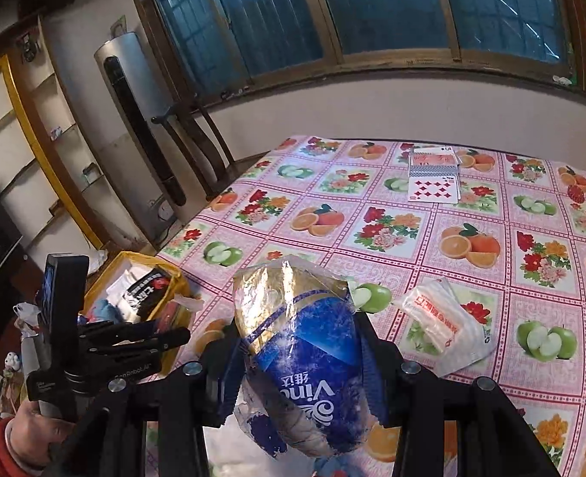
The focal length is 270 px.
Prompt: Which is farther out, point 294,109 or point 173,208?
Response: point 173,208

Prompt: which one closer to camera, point 454,48 or point 356,56?
Response: point 454,48

Prompt: Tell me how far it is between point 173,208 and point 454,48.
Response: 225.6 centimetres

Prompt: Depth to point 121,126, please.
Response: 170.1 centimetres

Prompt: What's the distance to point 274,359 from the camera position?
Response: 9.0 centimetres

Prompt: If I'm looking through this camera, how far away is point 350,51?
Response: 113.4 centimetres

Prompt: distance from point 294,109 to point 356,56?
Response: 47.6 centimetres

Prompt: What is the direct line distance between point 121,126 and point 350,51?
Response: 179.6 centimetres

